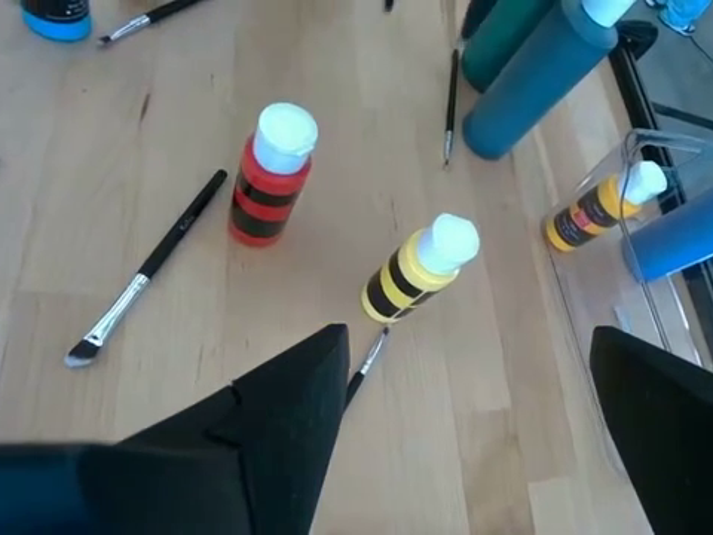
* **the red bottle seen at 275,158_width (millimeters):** 31
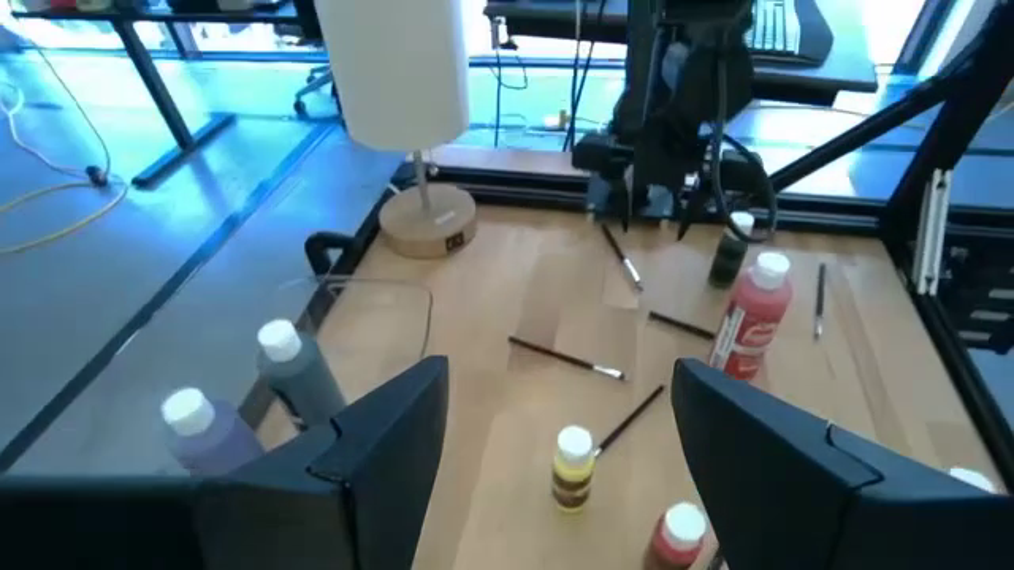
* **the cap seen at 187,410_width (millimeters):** 33
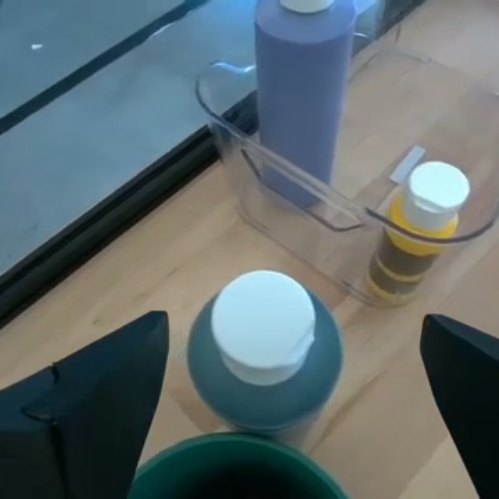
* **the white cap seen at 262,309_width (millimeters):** 27
